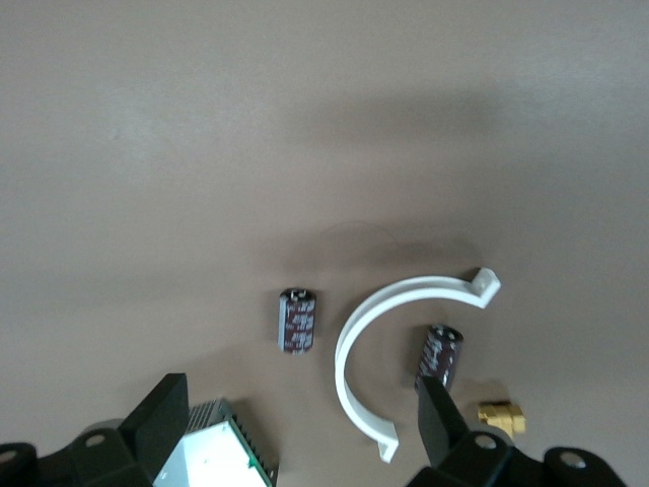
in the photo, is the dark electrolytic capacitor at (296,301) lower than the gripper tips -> No.
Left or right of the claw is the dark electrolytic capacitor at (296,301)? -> left
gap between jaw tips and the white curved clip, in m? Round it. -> 0.20
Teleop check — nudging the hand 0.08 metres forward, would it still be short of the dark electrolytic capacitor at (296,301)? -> Yes.
